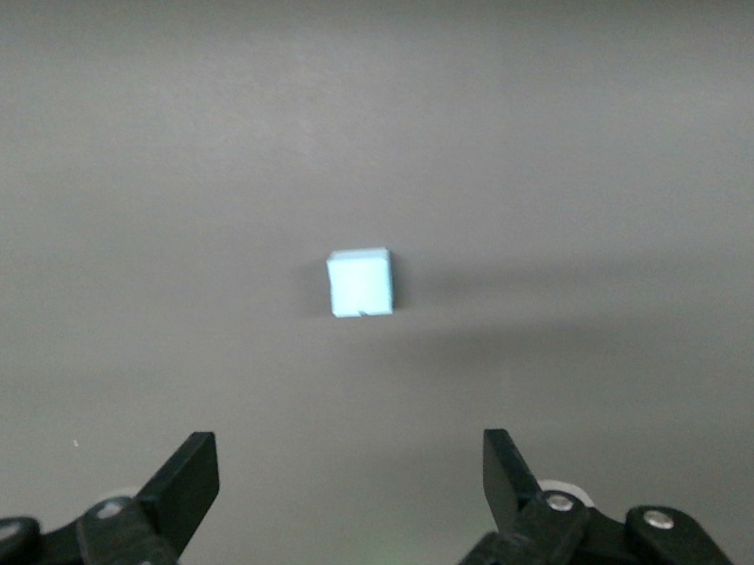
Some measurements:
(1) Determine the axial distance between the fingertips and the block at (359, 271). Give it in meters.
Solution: 0.314 meters
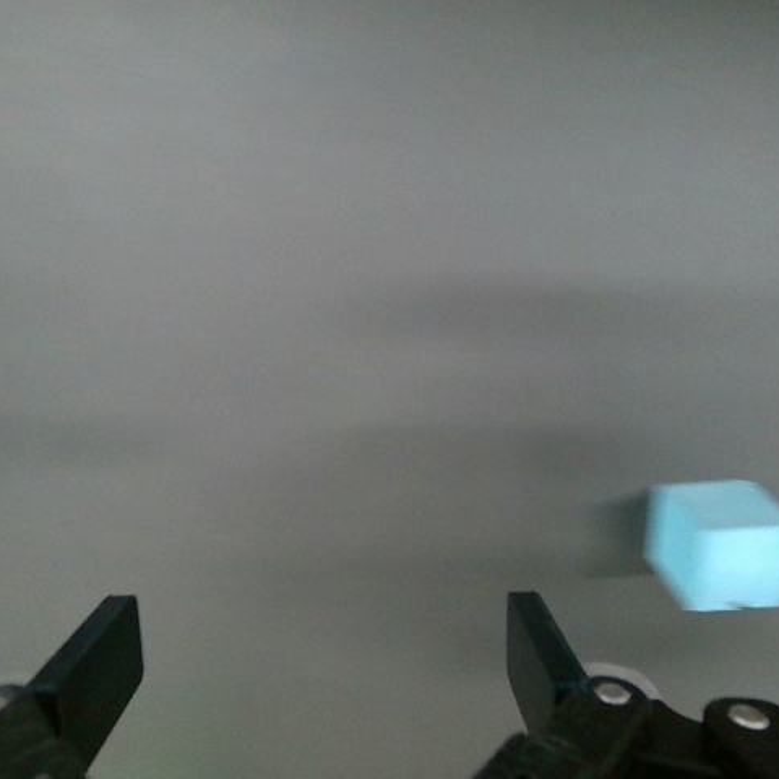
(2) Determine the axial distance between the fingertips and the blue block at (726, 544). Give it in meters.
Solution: 0.204 meters
